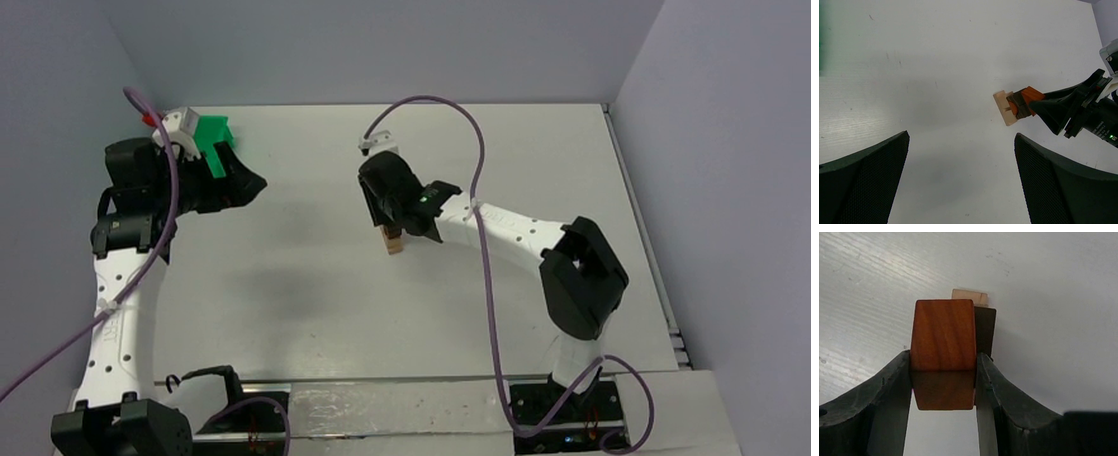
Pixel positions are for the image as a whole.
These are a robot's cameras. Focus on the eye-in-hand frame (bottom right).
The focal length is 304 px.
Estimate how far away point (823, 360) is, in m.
0.27
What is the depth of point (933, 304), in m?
0.15
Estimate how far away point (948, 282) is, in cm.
27.2
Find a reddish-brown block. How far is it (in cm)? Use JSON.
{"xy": [943, 336], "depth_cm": 14.0}
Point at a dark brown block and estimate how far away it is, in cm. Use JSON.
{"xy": [985, 330], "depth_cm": 18.4}
